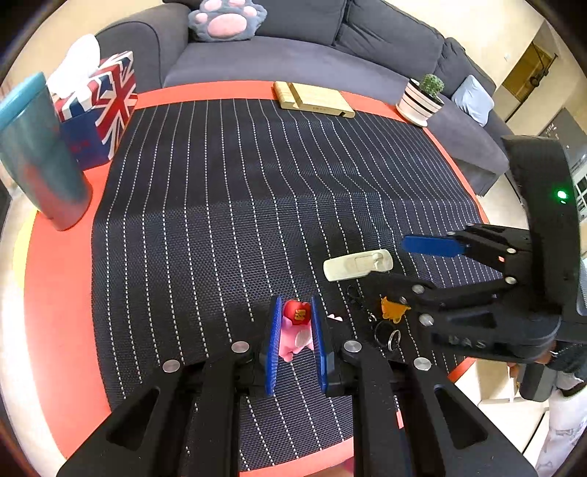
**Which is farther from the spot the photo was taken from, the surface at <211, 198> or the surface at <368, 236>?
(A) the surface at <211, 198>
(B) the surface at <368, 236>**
B

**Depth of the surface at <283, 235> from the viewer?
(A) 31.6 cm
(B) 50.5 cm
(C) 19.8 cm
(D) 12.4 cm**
C

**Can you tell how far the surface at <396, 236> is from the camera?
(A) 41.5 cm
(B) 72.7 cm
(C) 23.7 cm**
C

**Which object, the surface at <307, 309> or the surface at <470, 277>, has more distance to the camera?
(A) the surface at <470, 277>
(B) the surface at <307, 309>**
A

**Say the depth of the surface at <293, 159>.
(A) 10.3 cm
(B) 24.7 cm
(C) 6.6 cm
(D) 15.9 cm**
B

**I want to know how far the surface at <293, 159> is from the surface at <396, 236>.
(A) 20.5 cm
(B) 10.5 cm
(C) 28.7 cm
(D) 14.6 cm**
D

